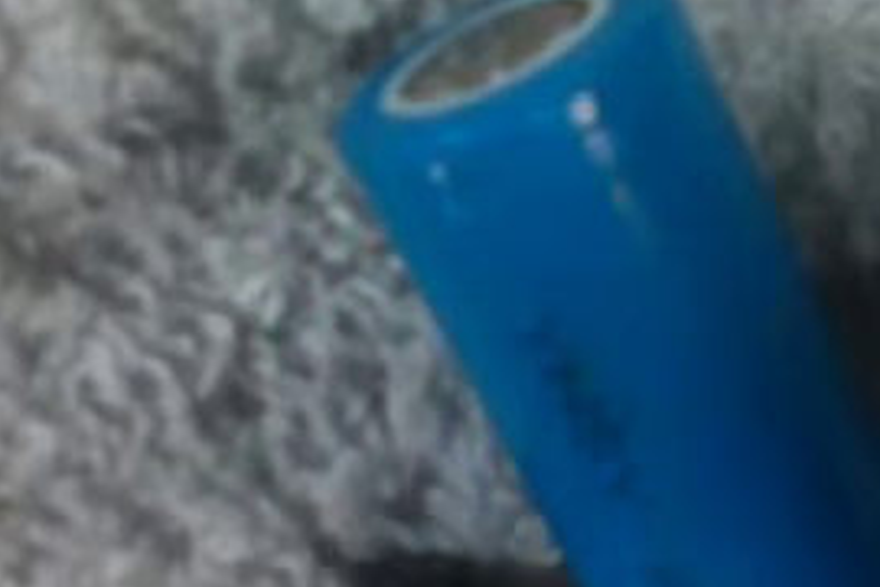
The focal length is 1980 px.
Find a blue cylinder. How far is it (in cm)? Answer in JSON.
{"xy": [673, 406], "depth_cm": 8.4}
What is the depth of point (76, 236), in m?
0.102
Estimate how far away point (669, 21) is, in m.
0.085
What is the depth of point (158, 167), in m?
0.102
